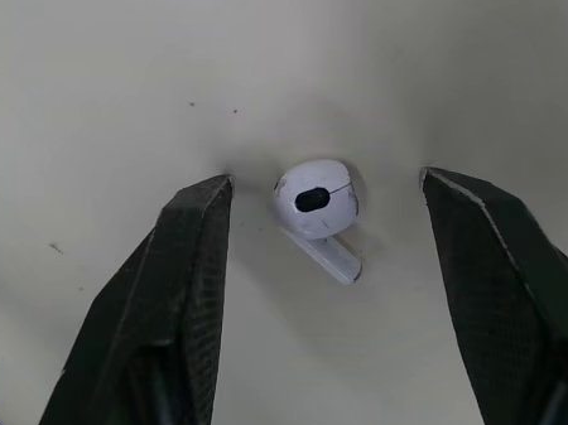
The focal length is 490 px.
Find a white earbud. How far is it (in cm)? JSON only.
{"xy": [316, 199], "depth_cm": 9.8}
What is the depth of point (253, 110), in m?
0.100
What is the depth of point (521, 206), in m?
0.074
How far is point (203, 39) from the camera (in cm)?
9.5
